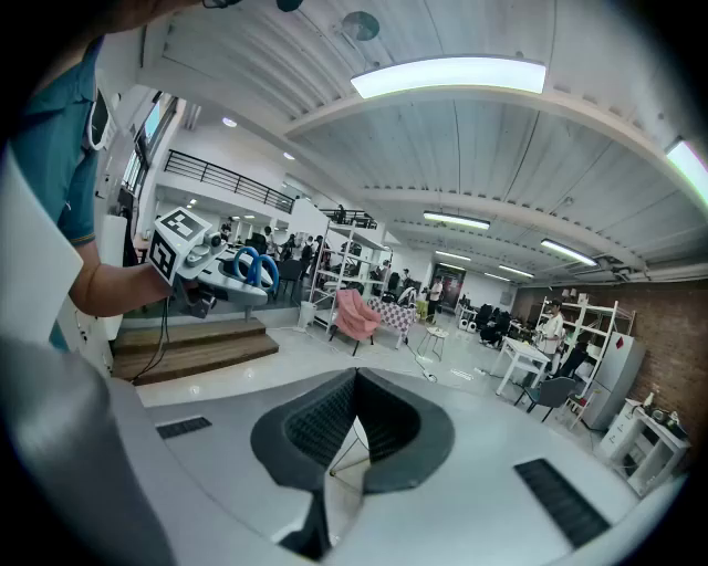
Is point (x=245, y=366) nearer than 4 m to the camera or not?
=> yes
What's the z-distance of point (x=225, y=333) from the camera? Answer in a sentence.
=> From the lens, point (x=225, y=333) is about 2.33 m away.
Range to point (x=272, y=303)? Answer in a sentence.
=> Point (x=272, y=303) appears at a camera distance of 3.96 m.
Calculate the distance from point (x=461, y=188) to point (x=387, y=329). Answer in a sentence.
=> Point (x=461, y=188) and point (x=387, y=329) sit about 4.53 m from each other.
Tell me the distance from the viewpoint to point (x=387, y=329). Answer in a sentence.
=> The camera depth at point (x=387, y=329) is 5.36 m.
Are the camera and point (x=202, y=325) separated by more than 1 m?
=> yes
